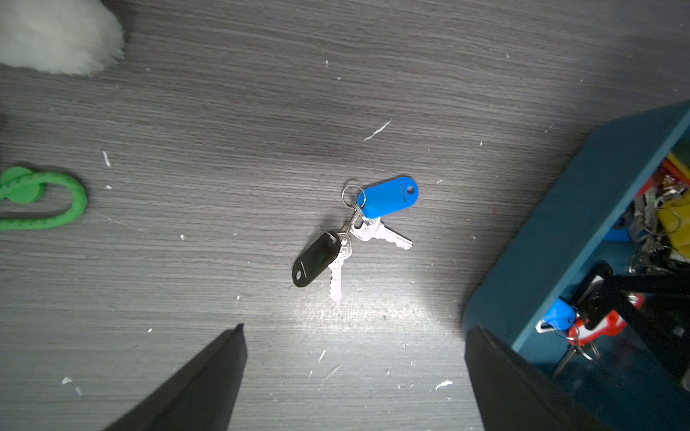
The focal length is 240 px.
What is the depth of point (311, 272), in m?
0.174
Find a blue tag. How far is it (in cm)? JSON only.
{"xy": [391, 196], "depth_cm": 18.3}
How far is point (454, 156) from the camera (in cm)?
18.9
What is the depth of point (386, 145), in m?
0.182
